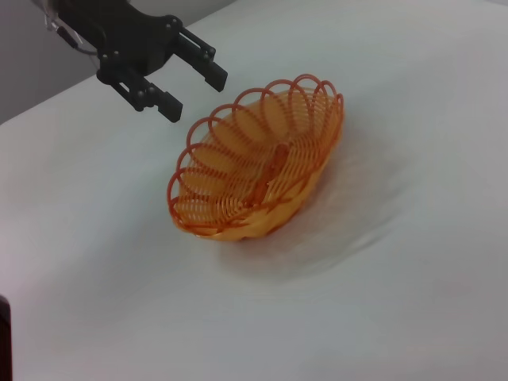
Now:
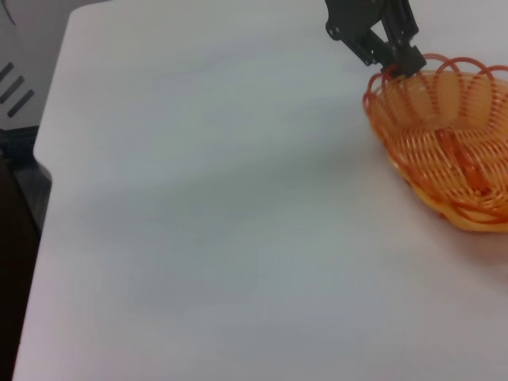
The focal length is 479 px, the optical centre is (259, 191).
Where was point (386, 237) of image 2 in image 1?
[328, 256]
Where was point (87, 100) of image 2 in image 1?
[20, 218]
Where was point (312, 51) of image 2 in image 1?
[218, 101]
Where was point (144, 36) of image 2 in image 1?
[60, 137]
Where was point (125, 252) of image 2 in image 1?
[91, 358]
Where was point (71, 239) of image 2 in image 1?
[37, 363]
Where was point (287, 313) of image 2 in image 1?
[257, 364]
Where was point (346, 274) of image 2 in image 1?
[301, 305]
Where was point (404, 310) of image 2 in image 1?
[360, 321]
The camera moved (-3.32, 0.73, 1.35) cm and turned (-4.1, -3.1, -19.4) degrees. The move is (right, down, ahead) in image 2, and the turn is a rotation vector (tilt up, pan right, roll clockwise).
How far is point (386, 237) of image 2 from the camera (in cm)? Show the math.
In image 1: (328, 256)
Lens distortion: small
Without the rotation = (328, 256) rotated by (4.1, 3.1, 19.4) degrees = (334, 246)
Shift in x = 334 - 386 = -52 px
Pixels from centre = 334 - 259 = 75 px
Depth = (focal length * move right - pixels from centre * move ahead) / shift = (479 * (-3.32) - 75 * 1.35) / (-52) = (-1590.28 - 101.25) / (-52) = -1691.53 / (-52) = 32.5 cm
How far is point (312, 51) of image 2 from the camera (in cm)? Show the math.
In image 1: (218, 101)
Lens distortion: small
Without the rotation = (218, 101) rotated by (4.1, 3.1, 19.4) degrees = (282, 61)
Shift in x = 282 - 312 = -30 px
Pixels from centre = 282 - 259 = 23 px
Depth = (focal length * move right - pixels from centre * move ahead) / shift = (479 * (-3.32) - 23 * 1.35) / (-30) = (-1590.28 - 31.05) / (-30) = -1621.33 / (-30) = 54.0 cm
